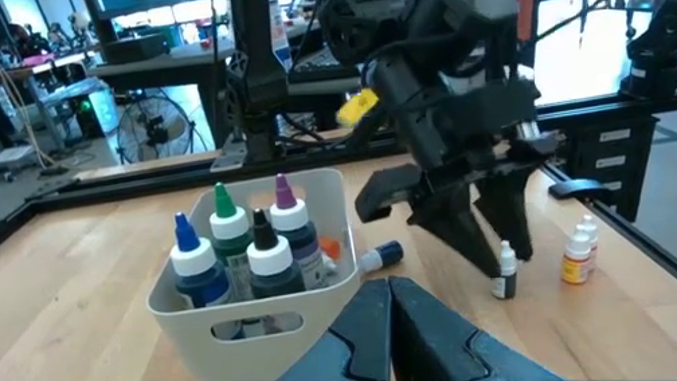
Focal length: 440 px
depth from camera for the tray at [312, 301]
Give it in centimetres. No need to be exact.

About 27 cm

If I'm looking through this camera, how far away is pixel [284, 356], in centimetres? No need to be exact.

About 29 cm

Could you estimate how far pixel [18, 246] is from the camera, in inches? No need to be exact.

About 23 in

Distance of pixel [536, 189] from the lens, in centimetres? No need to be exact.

About 50 cm

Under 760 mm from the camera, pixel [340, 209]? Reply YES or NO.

YES

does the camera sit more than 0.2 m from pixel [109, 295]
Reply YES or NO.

YES

